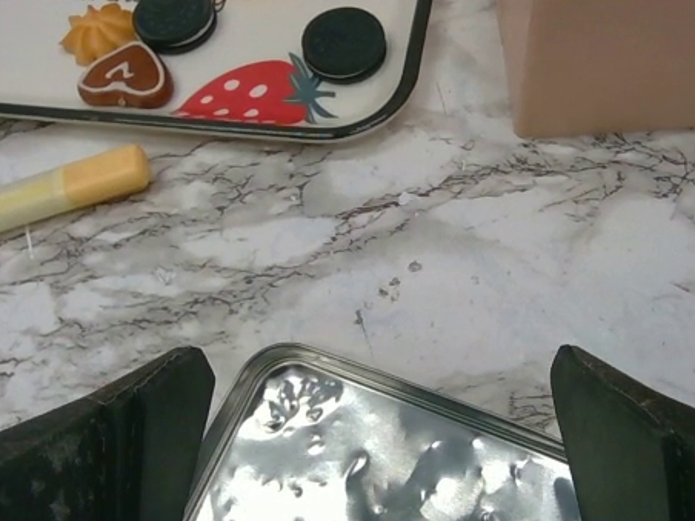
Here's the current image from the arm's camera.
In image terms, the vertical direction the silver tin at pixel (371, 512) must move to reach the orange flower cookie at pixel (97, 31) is up.
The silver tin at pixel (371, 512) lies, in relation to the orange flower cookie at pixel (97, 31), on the right side of it in the image.
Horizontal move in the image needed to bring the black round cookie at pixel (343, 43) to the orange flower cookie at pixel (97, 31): left.
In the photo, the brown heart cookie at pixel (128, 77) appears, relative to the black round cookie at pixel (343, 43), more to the left.
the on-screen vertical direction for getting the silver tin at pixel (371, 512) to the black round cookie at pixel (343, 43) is up
